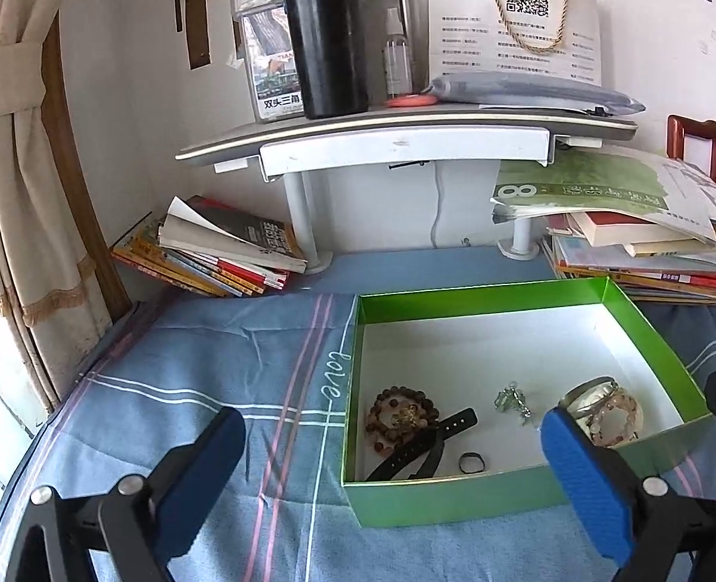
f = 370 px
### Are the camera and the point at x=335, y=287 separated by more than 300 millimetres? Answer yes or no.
Yes

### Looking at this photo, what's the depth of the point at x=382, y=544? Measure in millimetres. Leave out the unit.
214

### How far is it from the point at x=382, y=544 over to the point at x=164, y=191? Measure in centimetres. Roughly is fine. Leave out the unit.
66

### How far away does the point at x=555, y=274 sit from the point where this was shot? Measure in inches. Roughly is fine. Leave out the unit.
19

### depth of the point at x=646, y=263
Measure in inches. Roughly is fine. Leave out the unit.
13

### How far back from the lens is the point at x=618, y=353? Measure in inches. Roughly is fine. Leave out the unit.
12

